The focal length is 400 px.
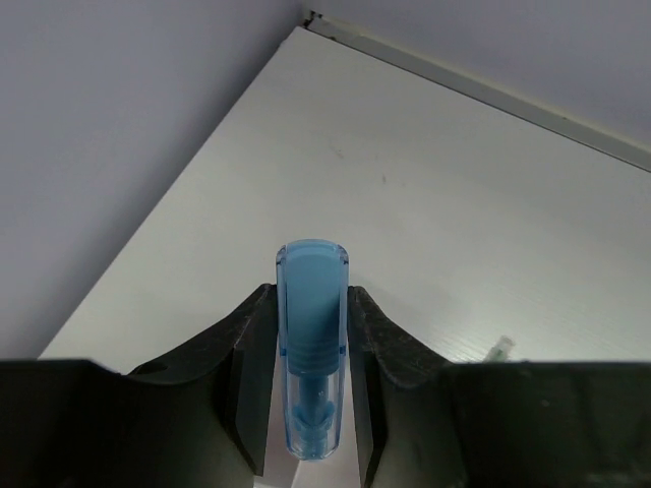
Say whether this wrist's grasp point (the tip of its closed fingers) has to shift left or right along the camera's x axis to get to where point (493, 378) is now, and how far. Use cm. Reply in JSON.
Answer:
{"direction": "right", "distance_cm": 2.0}

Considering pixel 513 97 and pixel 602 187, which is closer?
pixel 602 187

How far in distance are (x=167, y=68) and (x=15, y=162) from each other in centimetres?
14.2

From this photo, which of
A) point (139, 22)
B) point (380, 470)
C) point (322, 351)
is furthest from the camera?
point (139, 22)

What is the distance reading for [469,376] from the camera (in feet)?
0.108

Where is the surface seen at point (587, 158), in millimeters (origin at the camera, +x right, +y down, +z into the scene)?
(257, -91, 391)

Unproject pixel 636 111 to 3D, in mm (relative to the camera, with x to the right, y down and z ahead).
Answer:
(306, -138, 392)

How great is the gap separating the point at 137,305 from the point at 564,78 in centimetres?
46.7

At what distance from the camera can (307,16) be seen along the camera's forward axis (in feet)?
1.570

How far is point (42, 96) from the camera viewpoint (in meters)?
0.255

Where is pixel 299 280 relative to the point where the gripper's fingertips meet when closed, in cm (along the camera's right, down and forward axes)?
(-0.4, -0.5, -0.7)

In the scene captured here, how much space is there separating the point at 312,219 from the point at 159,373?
30.9cm

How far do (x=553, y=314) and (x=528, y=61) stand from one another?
257 millimetres

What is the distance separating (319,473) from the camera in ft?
0.980

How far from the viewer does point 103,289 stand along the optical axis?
1.157 feet

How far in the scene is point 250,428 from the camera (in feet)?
0.280

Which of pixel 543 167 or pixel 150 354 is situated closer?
pixel 150 354

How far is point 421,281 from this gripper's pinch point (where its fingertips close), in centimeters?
22.0

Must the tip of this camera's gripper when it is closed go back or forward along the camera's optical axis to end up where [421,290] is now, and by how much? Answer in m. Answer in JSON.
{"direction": "forward", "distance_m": 0.198}

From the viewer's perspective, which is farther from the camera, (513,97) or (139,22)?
(513,97)

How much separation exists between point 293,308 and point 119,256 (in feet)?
0.939

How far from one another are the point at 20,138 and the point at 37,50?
0.057 metres

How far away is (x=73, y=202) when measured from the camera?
316mm

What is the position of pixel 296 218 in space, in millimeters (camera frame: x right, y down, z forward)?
(-30, -30, 373)

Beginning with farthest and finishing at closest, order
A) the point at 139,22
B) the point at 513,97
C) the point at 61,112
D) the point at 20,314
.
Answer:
the point at 513,97 → the point at 20,314 → the point at 139,22 → the point at 61,112

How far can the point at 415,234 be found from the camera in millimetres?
366

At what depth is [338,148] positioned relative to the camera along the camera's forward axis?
399 millimetres
